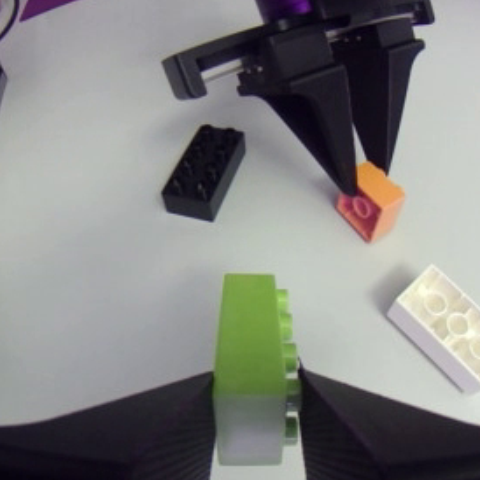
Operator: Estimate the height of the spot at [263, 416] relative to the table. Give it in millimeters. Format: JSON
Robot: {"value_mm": 71}
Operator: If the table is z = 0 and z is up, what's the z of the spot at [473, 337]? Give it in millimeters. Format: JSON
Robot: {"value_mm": 19}
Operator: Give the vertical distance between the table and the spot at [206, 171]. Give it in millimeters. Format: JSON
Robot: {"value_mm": 22}
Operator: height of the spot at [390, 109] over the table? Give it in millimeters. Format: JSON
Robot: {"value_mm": 67}
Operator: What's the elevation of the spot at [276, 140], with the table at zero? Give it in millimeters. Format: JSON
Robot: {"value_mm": 0}
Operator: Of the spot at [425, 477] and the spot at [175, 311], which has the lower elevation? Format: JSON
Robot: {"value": "spot at [175, 311]"}
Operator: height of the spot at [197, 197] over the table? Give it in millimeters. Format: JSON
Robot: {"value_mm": 18}
